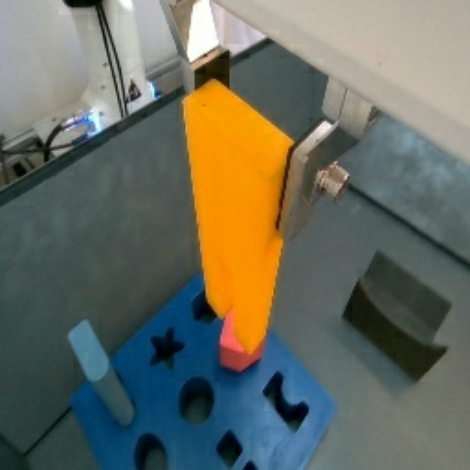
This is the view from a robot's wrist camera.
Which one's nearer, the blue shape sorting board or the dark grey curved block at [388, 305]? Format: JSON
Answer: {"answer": "blue shape sorting board"}
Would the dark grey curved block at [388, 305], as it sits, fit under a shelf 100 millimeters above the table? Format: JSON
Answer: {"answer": true}
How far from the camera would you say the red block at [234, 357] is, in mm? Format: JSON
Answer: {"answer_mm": 334}
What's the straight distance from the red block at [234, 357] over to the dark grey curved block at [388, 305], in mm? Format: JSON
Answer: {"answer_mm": 283}
